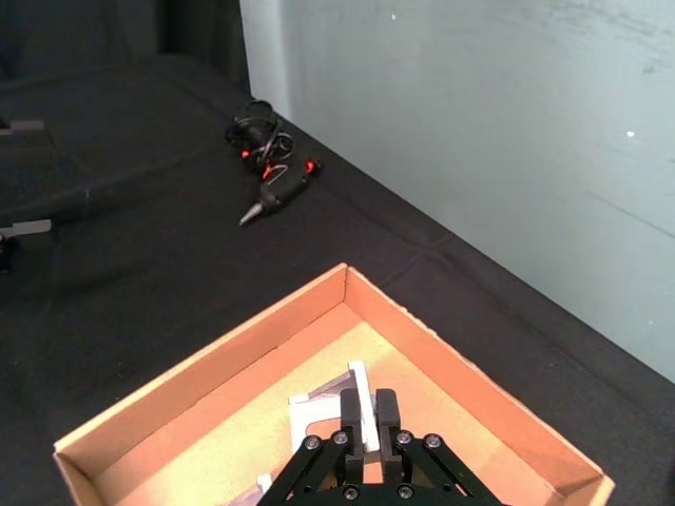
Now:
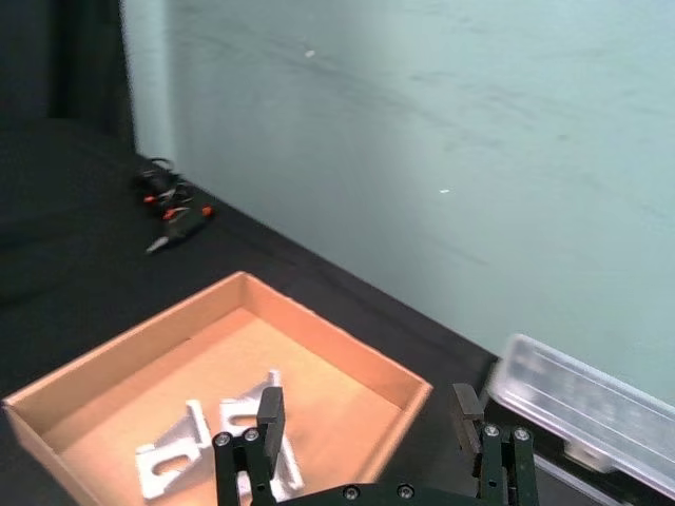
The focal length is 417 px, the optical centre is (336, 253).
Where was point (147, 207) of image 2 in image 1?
[243, 162]
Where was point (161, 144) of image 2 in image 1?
[273, 76]
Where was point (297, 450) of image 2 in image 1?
out of view
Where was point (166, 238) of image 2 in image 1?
[260, 206]
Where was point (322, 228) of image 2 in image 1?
[449, 174]
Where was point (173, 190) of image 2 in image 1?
[270, 143]
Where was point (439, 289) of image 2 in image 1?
[600, 262]
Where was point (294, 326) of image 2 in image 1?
[410, 343]
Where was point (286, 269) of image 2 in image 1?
[403, 249]
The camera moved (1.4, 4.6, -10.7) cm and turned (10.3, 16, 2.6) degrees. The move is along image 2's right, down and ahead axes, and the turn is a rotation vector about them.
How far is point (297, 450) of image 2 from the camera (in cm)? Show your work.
Match in image 1: out of view, so can't triangulate
Estimated depth ~ 29.7 cm
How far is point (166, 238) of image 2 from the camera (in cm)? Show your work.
Match in image 1: (260, 206)
Lens distortion: small
Corrected for the turn = (260, 206) rotated by (-10.3, -16, -2.6) degrees = (129, 287)
Parallax in y = 287 - 238 = 49 px
Pixels from centre = 287 - 253 = 34 px
Depth = (focal length * move down - pixels from centre * move ahead) / parallax = (417 * 4.6 - 34 * (-10.7)) / 49 = (1918.2 - (-363.8)) / 49 = 2282 / 49 = 46.6 cm
